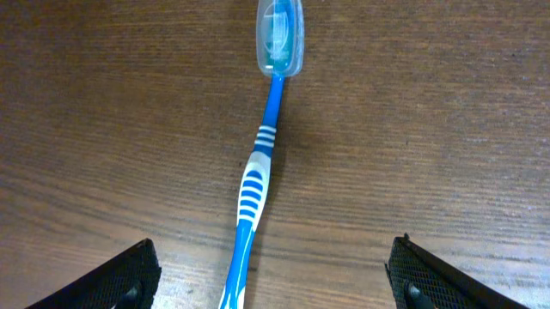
<question>The surface at (408,46) — depth (cm)? Number only.</question>
<answer>12.8</answer>
<question>what is distance of the surface at (243,15) to the camera
(Unit: cm) Number only.</question>
<answer>14.2</answer>
<question>depth from camera for the surface at (415,262)
(Unit: cm) Number only.</question>
<answer>7.8</answer>
<question>Which one is closer up, the surface at (120,190) or the surface at (290,16)?</question>
<answer>surface at (290,16)</answer>
